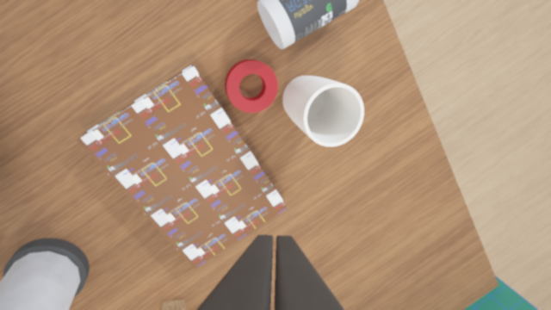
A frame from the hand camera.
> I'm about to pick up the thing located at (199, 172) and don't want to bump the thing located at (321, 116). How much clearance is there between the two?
6.4 centimeters
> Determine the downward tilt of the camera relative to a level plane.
66 degrees
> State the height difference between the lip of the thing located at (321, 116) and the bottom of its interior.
9.5 centimeters
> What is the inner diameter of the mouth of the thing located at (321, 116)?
6.1 centimeters
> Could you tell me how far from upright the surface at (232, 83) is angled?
89 degrees
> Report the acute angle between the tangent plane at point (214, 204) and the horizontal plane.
0 degrees
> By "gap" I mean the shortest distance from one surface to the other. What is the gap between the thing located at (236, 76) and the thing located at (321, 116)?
1.2 centimeters
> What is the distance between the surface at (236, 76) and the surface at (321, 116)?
12.2 centimeters
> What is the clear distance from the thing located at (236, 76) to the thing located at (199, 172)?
1.3 centimeters
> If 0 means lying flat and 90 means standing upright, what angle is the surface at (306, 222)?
0 degrees
